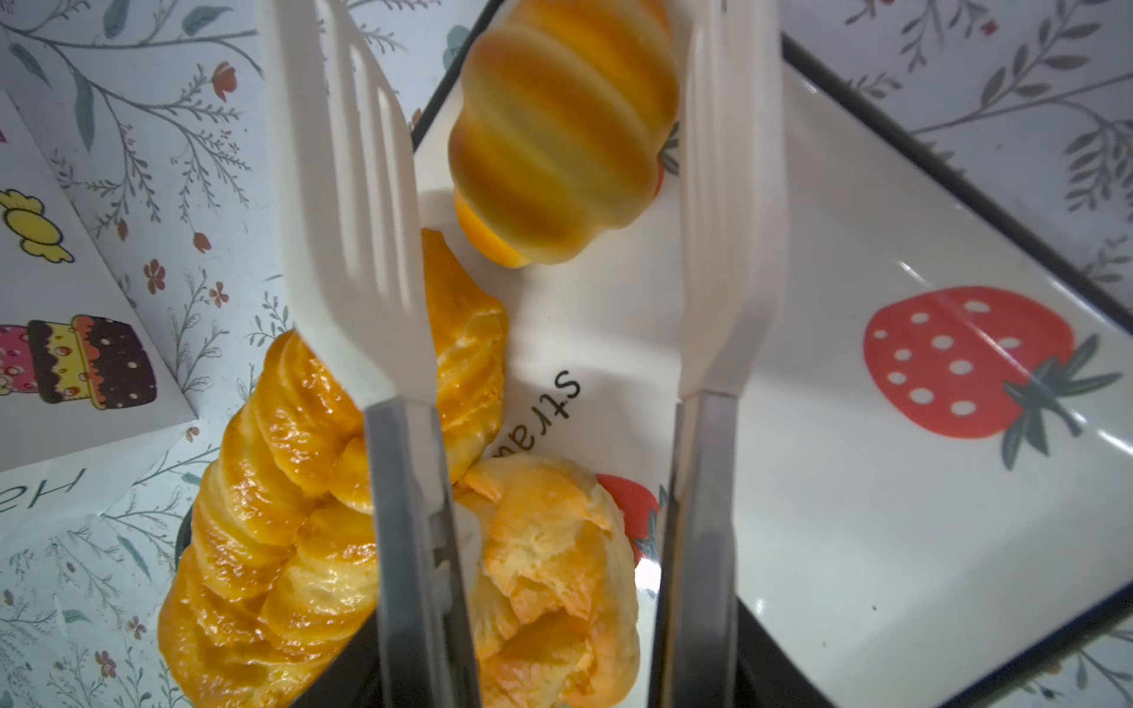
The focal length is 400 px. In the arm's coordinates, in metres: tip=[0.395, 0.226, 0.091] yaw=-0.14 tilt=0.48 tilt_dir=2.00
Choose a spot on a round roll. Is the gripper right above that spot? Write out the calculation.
Round roll: pixel (552, 570)
Where the gripper would land: (587, 503)
Gap right in the image ≈ -0.011 m
Gap up in the image ≈ -0.021 m
Image right, in the arm's axes = (cos(yaw), sin(yaw)) = (cos(-0.14), sin(-0.14)) = (0.990, -0.140)
Image up, in the arm's axes = (-sin(yaw), cos(yaw)) = (0.140, 0.990)
Move = gap right × image right + gap up × image up = -0.011 × (0.990, -0.140) + (-0.021) × (0.140, 0.990) = (-0.014, -0.019) m
New position = tip + move = (0.395, 0.226) + (-0.014, -0.019) = (0.381, 0.207) m
Distance to move = √((-0.014)² + (-0.019)²) = 0.024 m
Lined up (within 0.02 m)? 0.024 ≥ 0.02, so no
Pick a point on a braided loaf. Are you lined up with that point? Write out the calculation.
Braided loaf: pixel (288, 490)
Where the gripper would land: (587, 503)
Gap right in the image ≈ -0.127 m
Gap up in the image ≈ -0.011 m, after correcting for the viewing angle (in raw pixels, the point is above the landing spot)
Image right, in the arm's axes = (cos(yaw), sin(yaw)) = (cos(-0.14), sin(-0.14)) = (0.990, -0.140)
Image up, in the arm's axes = (-sin(yaw), cos(yaw)) = (0.140, 0.990)
Move = gap right × image right + gap up × image up = -0.127 × (0.990, -0.140) + (-0.011) × (0.140, 0.990) = (-0.127, 0.007) m
New position = tip + move = (0.395, 0.226) + (-0.127, 0.007) = (0.268, 0.233) m
Distance to move = √((-0.127)² + 0.007²) = 0.127 m
Lined up (within 0.02 m)? 0.127 ≥ 0.02, so no
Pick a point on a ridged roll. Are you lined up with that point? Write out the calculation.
Ridged roll: pixel (561, 134)
Where the gripper would land: (587, 503)
Gap right in the image ≈ -0.004 m
Gap up in the image ≈ 0.101 m
Image right, in the arm's axes = (cos(yaw), sin(yaw)) = (cos(-0.14), sin(-0.14)) = (0.990, -0.140)
Image up, in the arm's axes = (-sin(yaw), cos(yaw)) = (0.140, 0.990)
Move = gap right × image right + gap up × image up = -0.004 × (0.990, -0.140) + 0.101 × (0.140, 0.990) = (0.010, 0.101) m
New position = tip + move = (0.395, 0.226) + (0.010, 0.101) = (0.405, 0.327) m
Distance to move = √(0.010² + 0.101²) = 0.101 m
Lined up (within 0.02 m)? 0.101 ≥ 0.02, so no
